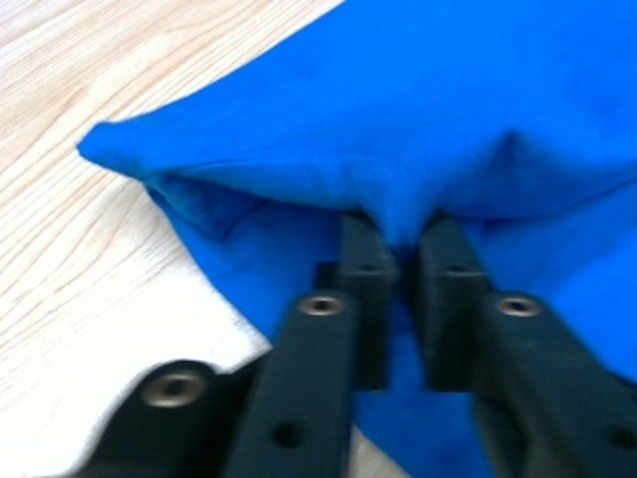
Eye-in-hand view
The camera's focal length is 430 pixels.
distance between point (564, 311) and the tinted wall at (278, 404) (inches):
can't see any tinted wall
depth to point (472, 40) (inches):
6.7
